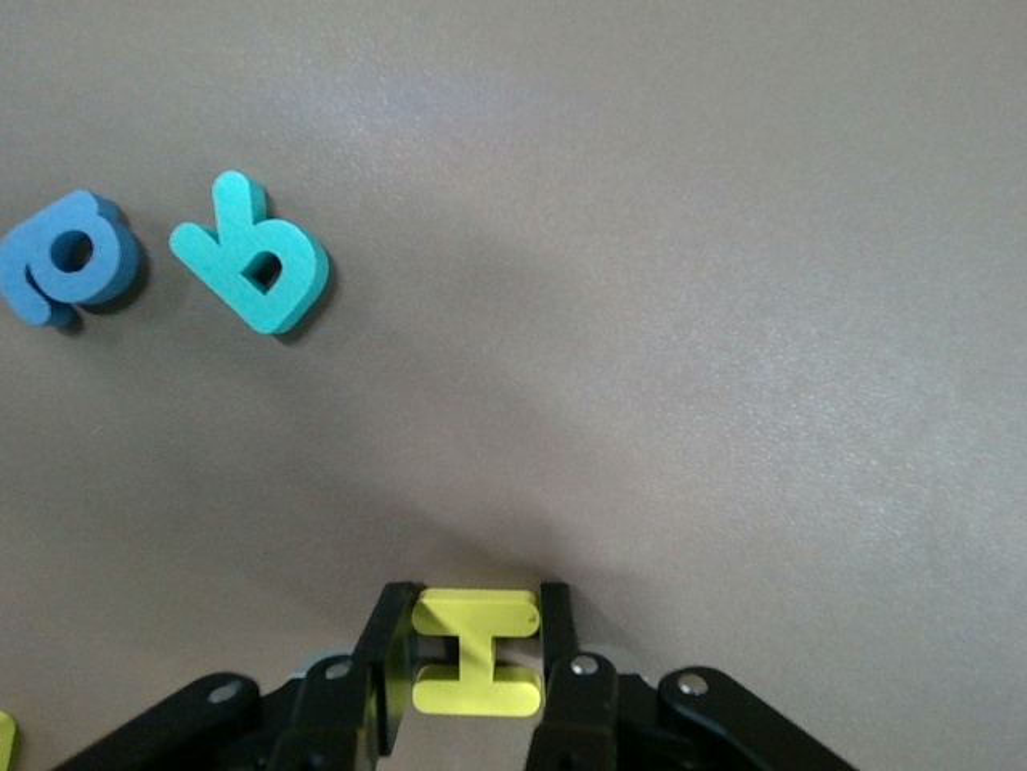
How wide is the teal letter at (x=251, y=254) where the fingers would close on it?
Answer: 30 millimeters
Checking: how far is the blue rounded letter at (x=63, y=259) from the teal letter at (x=251, y=254)?
Answer: 51 millimeters
